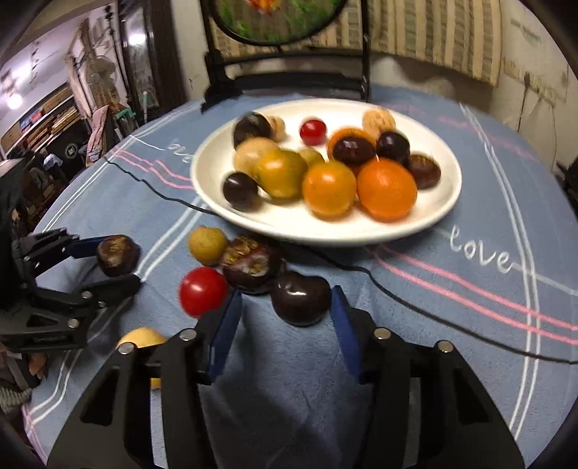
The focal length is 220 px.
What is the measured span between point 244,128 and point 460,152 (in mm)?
270

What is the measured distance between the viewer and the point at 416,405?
0.242 feet

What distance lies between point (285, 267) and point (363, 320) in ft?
0.205

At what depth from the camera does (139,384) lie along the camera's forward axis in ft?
0.167

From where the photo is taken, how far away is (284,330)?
0.386ft

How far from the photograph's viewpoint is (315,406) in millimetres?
85

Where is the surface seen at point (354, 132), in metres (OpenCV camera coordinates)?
(0.059, -0.089, 0.171)

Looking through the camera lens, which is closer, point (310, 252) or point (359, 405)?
point (359, 405)

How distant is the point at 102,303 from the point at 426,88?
3.815 feet

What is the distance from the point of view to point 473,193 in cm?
16.1

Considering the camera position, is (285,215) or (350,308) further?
(285,215)

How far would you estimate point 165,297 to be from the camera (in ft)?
0.456

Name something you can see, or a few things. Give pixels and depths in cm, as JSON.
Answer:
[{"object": "red tomato", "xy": [202, 291], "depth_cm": 11.4}, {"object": "cracked dark fruit", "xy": [250, 265], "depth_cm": 12.7}, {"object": "yellow-green fruit", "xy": [207, 244], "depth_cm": 14.2}, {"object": "glossy dark fruit", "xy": [299, 297], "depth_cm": 10.7}]

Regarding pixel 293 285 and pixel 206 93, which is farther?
pixel 206 93

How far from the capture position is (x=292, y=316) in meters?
0.109

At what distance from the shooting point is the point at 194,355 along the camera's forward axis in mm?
67

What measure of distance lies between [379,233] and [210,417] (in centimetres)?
13.5

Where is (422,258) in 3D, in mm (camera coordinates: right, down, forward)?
(95, 16, 133)
